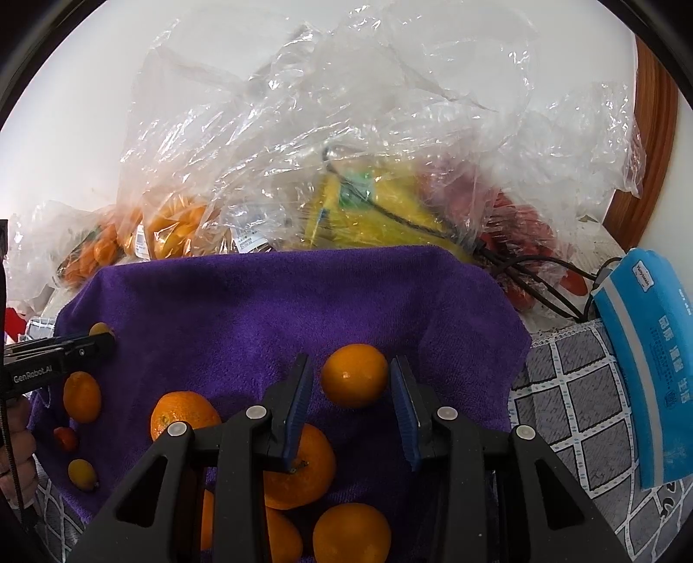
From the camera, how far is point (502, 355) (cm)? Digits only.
11.6
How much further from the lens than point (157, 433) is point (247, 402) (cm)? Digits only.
4.0
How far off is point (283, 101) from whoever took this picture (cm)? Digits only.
16.7
